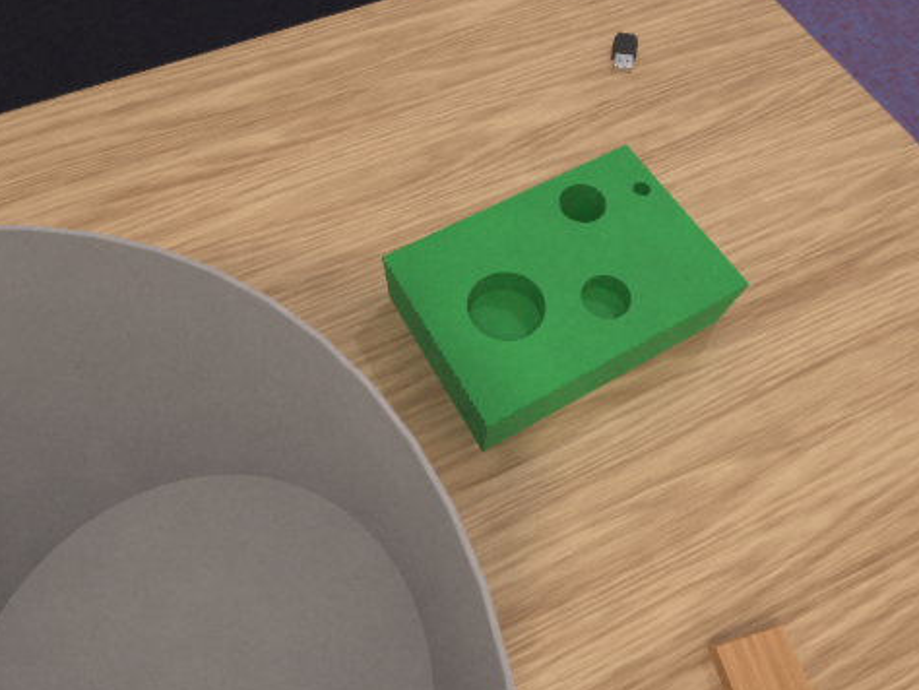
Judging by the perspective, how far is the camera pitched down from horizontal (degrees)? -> 64
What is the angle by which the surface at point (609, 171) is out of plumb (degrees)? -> 90
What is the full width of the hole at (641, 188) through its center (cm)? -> 0.9
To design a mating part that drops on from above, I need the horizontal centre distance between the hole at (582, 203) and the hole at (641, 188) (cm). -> 3.3
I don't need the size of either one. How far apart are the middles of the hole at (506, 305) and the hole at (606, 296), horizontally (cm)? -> 4.8
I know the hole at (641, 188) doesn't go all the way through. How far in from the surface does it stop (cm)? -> 0.8
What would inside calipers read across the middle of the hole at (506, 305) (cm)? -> 3.8
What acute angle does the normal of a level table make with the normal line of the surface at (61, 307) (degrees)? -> 84
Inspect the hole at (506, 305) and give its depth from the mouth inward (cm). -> 1.7
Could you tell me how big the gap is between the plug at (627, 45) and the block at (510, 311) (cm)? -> 10.2
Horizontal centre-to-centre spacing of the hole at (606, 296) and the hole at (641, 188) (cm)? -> 7.0
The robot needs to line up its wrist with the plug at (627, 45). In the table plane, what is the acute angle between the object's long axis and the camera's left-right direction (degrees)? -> 80
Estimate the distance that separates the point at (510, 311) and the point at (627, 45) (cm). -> 23.1
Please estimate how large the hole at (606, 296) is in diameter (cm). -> 2.4
